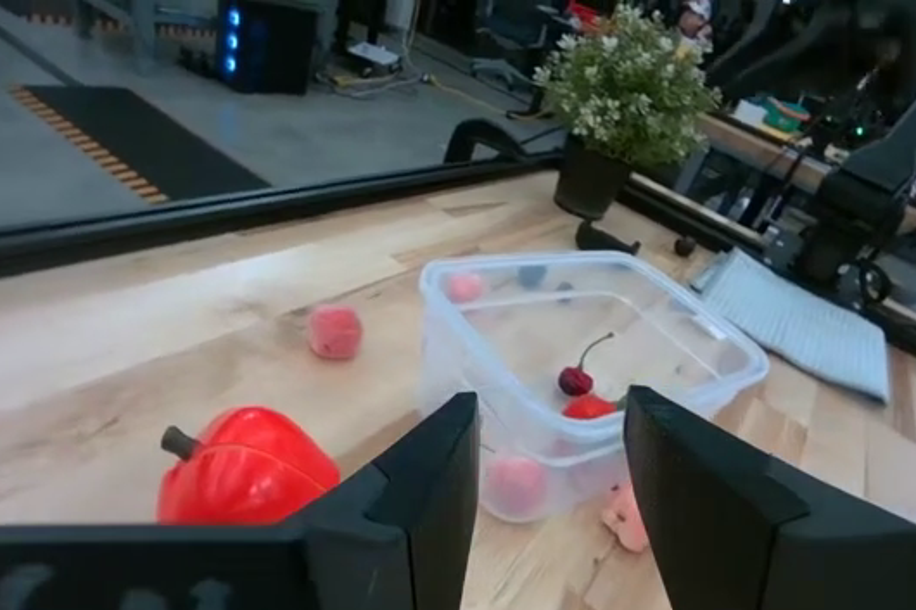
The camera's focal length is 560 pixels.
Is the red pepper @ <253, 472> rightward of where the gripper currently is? no
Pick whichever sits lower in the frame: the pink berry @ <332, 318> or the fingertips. The fingertips are lower in the frame.
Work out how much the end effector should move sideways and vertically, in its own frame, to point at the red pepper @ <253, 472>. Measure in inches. Move 3.7 in to the left and 2.3 in down.
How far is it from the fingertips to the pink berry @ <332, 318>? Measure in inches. It measures 9.0 in.
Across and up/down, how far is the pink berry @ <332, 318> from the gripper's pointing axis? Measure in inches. Aligning the claw with the pink berry @ <332, 318> in the end effector's frame takes 4.1 in to the left and 2.1 in down.
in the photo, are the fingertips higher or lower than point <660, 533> In the photo, the fingertips appear higher than point <660, 533>.
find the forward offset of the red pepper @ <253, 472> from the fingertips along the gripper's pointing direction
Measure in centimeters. That'd be 6.3 cm.
